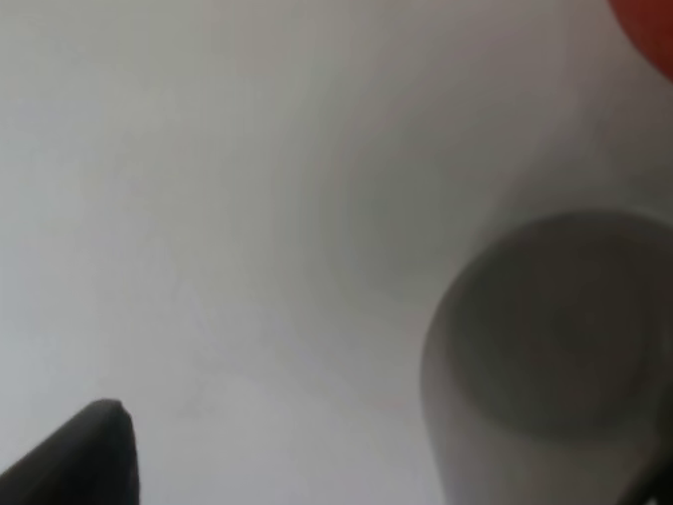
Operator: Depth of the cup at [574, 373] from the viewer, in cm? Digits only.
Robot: 17.3
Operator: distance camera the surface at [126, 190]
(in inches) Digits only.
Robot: 6.4
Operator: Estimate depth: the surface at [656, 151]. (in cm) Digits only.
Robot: 16.4
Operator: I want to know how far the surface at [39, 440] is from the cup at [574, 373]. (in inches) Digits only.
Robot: 4.5
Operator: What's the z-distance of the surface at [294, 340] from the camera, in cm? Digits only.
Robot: 17.1
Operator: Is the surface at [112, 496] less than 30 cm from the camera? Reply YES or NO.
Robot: YES
